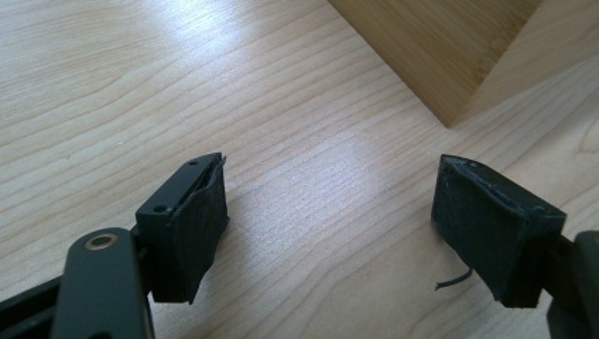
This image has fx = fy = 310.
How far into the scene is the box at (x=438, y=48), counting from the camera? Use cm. About 11.1 cm
